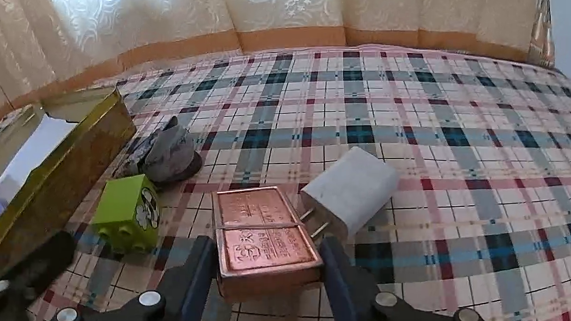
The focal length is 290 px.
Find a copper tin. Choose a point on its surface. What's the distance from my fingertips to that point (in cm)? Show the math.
Where the fingertips would meet: at (268, 248), depth ≈ 12.9 cm
Copper tin: at (266, 248), depth ≈ 11.5 cm
Forward = object depth - fingertip depth = 11.5 - 12.9 = -1.4 cm
Right of the fingertips ≈ -0.1 cm
Down from the fingertips ≈ -0.4 cm
Total distance = sqrt(forward^2 + right^2 + down^2) = sqrt((-1.4)^2 + (-0.1)^2 + (-0.4)^2) = 1.5 cm
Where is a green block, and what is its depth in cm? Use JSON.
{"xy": [127, 215], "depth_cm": 15.1}
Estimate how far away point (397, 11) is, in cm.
30.4
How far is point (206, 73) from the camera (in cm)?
35.6
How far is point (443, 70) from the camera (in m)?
0.278
